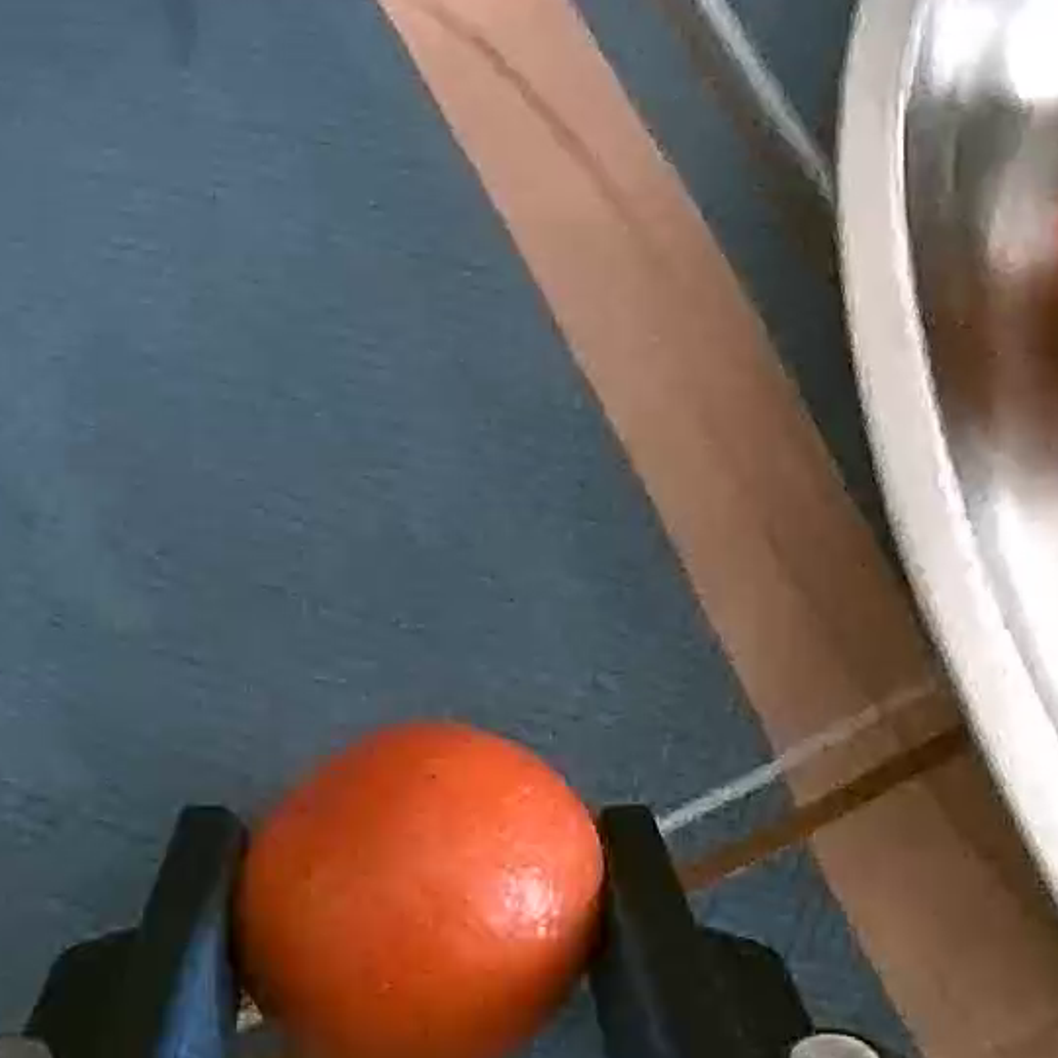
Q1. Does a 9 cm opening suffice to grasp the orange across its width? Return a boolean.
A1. true

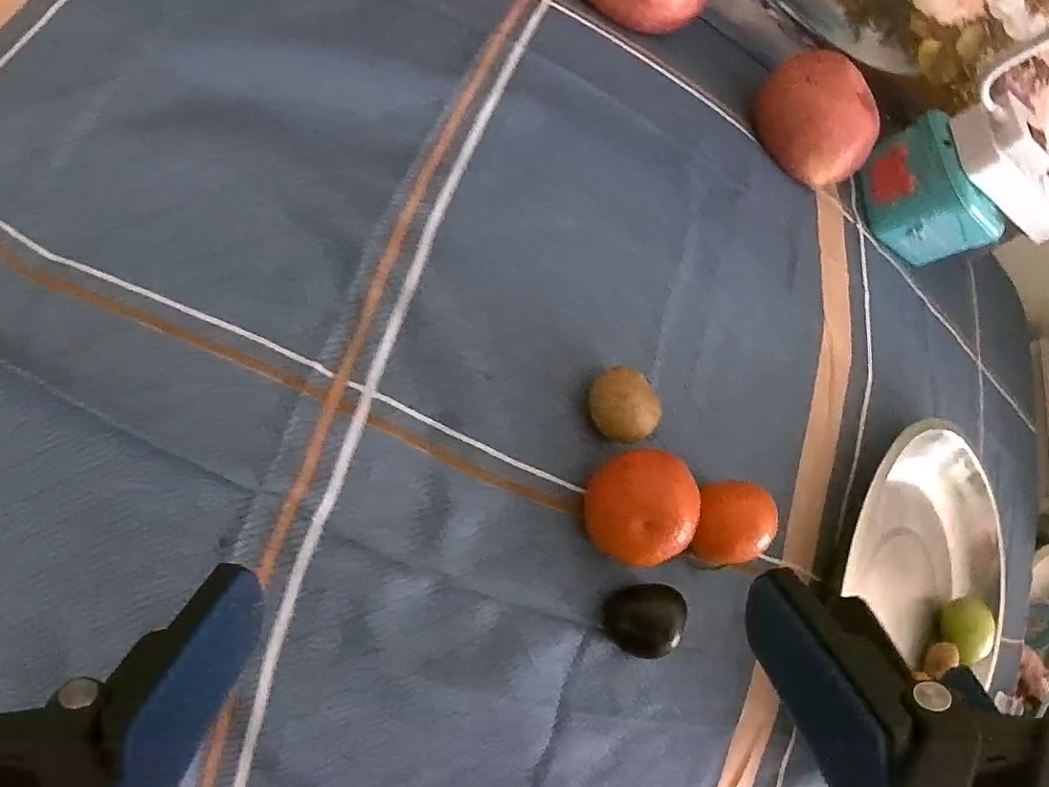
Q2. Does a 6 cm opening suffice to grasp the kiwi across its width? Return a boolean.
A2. true

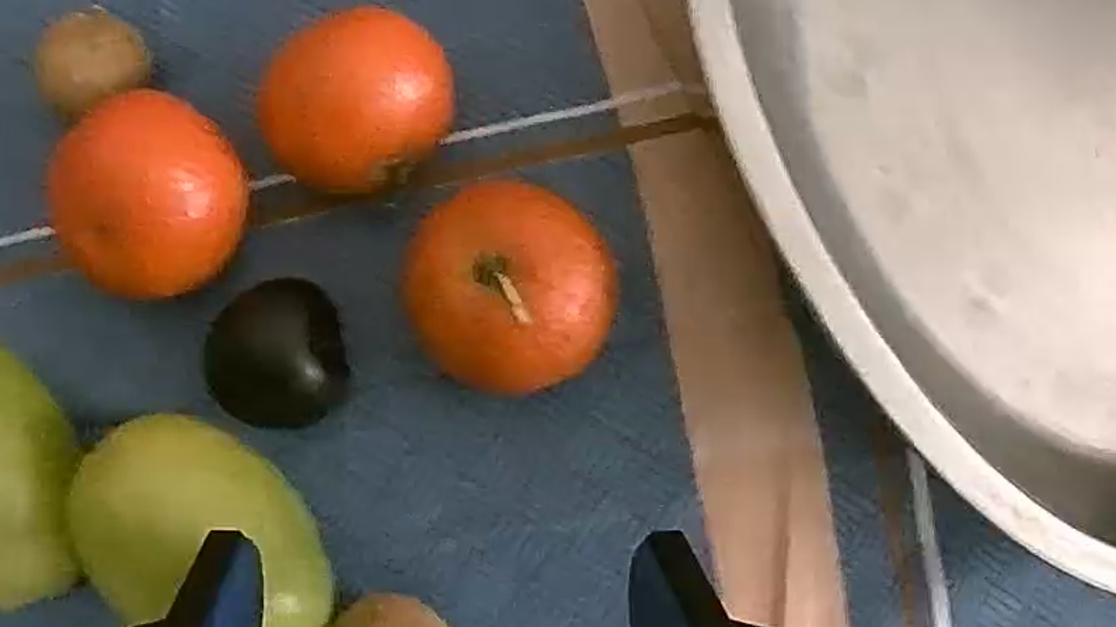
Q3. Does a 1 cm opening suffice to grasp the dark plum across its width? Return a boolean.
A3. false

